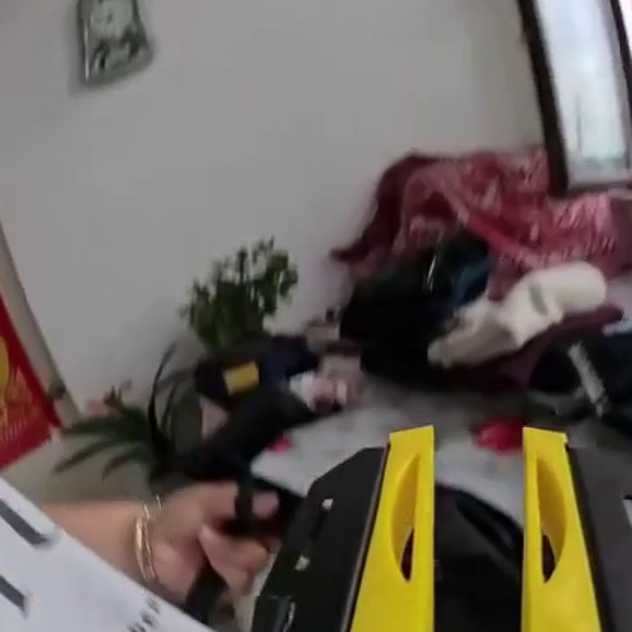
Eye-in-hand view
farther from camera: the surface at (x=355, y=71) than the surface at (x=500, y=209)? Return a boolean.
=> true
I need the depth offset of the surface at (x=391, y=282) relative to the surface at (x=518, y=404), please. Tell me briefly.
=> Around 0.23 metres deeper.
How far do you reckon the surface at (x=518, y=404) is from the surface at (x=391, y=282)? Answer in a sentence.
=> They're about 0.43 metres apart.
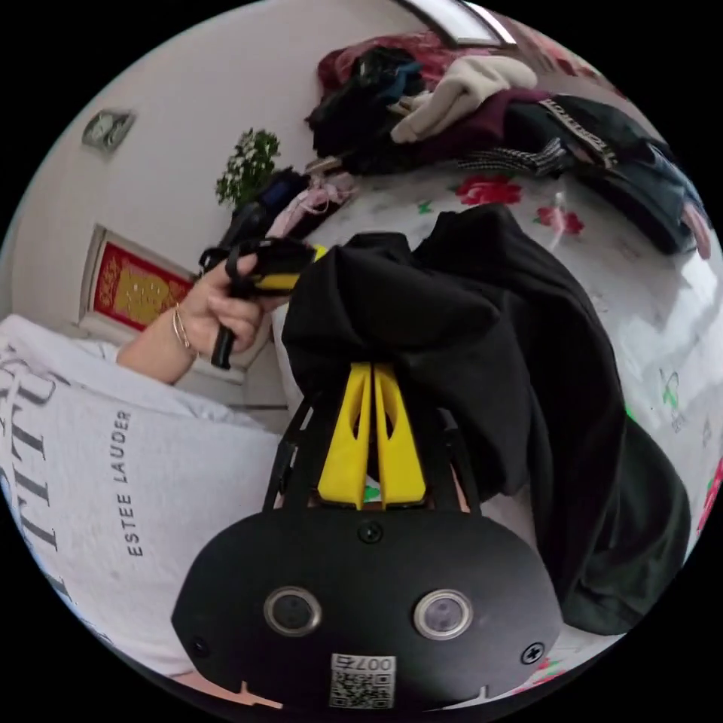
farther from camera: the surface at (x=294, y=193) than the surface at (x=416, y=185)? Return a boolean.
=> true
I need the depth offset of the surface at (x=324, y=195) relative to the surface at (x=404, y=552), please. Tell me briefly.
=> Around 0.49 metres deeper.
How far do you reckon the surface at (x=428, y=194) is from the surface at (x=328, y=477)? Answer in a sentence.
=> They're about 0.57 metres apart.
